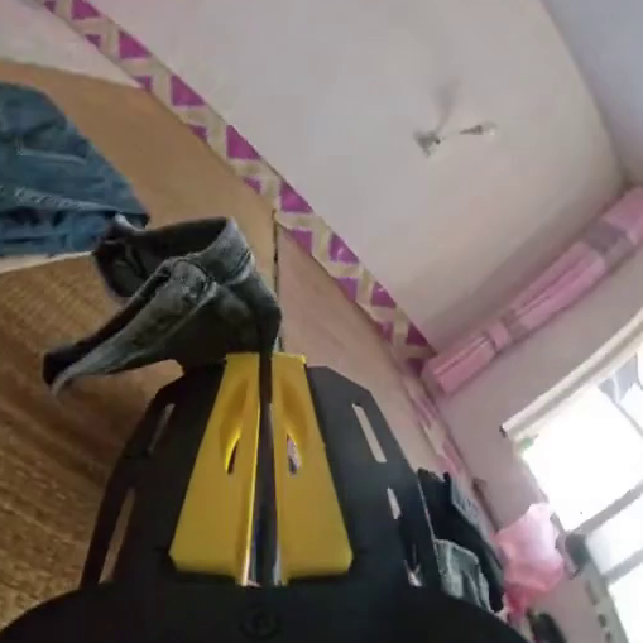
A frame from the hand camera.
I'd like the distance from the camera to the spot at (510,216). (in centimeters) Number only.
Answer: 279.0
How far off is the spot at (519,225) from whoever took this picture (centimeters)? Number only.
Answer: 283.8
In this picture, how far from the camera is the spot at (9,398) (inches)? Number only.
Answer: 10.9
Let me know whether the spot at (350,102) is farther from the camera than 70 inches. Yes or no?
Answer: yes
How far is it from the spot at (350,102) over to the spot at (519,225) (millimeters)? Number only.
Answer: 1749
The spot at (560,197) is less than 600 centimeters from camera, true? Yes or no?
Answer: yes
